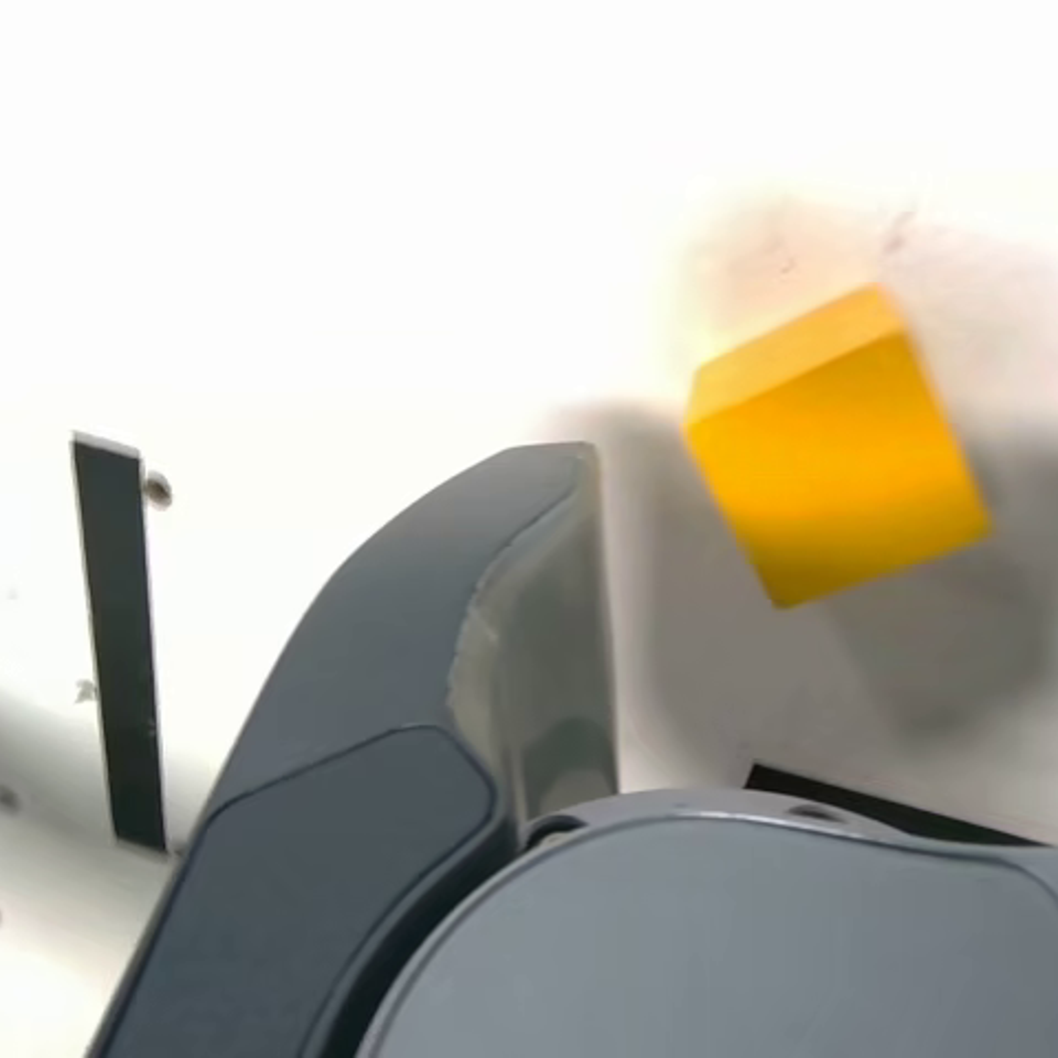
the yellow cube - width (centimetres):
3.9
